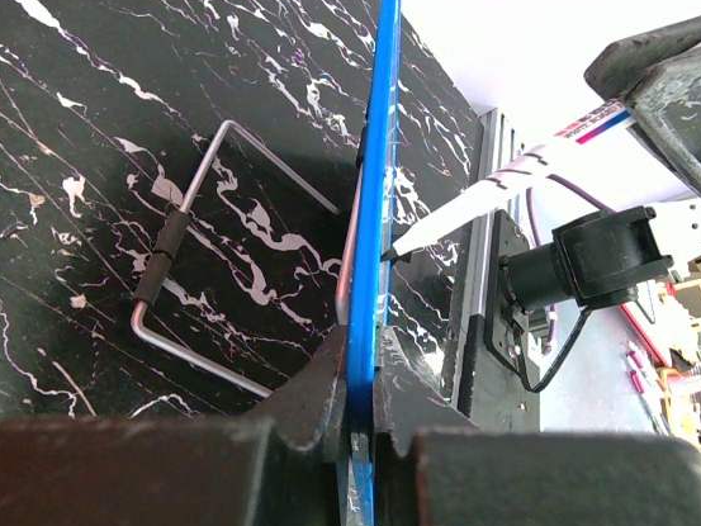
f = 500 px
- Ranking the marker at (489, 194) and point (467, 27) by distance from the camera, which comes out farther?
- Point (467, 27).
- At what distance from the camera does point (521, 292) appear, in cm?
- 51cm.
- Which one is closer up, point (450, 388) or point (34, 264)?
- Point (34, 264).
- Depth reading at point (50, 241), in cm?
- 22cm.
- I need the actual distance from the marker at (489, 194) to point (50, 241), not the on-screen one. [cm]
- 19cm.
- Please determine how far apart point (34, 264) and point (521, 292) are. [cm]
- 43cm.
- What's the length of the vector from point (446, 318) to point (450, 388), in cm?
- 6cm.
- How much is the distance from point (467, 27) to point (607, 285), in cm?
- 39cm.
